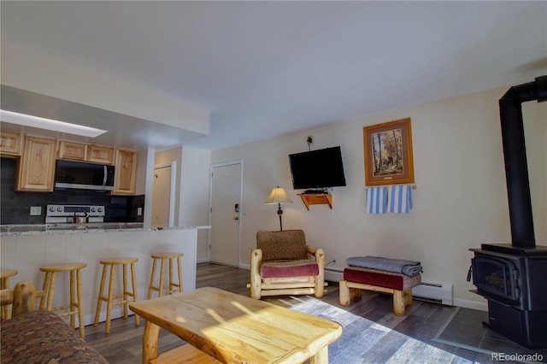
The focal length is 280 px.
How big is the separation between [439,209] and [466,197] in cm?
30

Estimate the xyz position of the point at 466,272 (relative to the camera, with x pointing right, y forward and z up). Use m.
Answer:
(2.11, 3.10, -0.99)

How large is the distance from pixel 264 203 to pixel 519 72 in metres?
3.72

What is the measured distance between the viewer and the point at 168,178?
219 inches

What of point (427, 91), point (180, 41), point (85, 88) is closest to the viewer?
point (180, 41)

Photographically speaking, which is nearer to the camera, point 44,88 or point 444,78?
point 44,88

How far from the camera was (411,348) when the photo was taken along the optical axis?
7.18ft

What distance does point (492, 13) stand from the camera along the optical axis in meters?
1.92

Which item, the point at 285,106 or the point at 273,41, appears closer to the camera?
the point at 273,41

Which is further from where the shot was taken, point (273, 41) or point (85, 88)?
point (85, 88)

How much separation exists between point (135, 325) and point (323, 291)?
7.05ft

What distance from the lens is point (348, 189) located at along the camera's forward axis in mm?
4098

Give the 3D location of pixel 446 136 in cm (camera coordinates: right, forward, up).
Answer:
(203, 333, 54)

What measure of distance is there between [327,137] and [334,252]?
1.74 metres

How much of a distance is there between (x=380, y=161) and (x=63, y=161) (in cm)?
457

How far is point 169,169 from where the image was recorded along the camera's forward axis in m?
5.59

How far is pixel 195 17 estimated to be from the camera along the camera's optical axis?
1.93 meters

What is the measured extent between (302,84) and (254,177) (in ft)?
8.43

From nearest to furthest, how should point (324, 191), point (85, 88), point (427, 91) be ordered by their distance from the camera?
1. point (85, 88)
2. point (427, 91)
3. point (324, 191)

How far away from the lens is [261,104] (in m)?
3.52

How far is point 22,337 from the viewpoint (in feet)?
3.51

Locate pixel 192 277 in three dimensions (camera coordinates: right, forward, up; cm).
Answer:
(-100, 351, -118)

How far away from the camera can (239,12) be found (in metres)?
1.88
